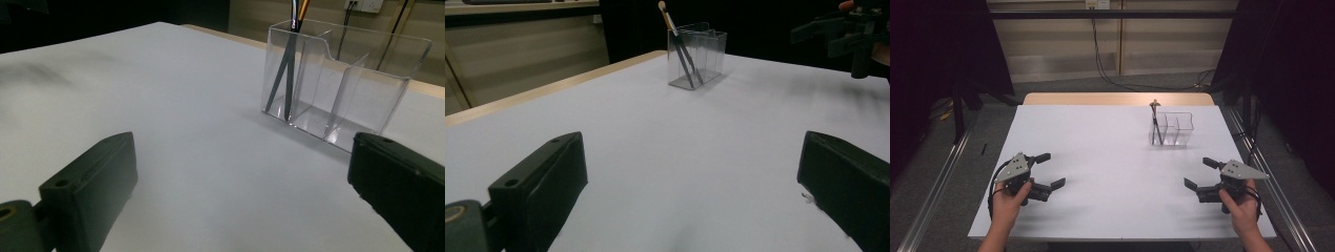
The camera is separated from the organizer located at (347, 84) by nineteen centimetres.
The camera is separated from point (282, 229) by sixteen centimetres.
The camera is separated from point (361, 110) by nineteen centimetres.
The camera is separated from point (61, 165) by twenty-one centimetres.
The camera is separated from point (114, 193) by seven centimetres.
